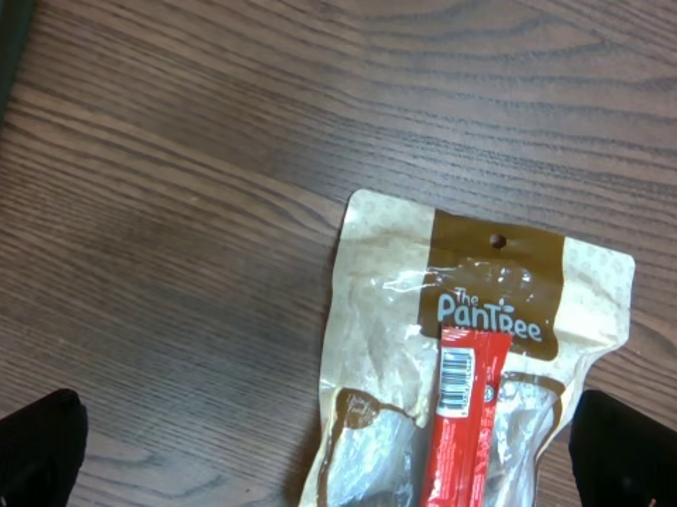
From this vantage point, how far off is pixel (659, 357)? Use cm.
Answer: 25.5
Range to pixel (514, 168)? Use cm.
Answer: 23.7
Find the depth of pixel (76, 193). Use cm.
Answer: 22.5
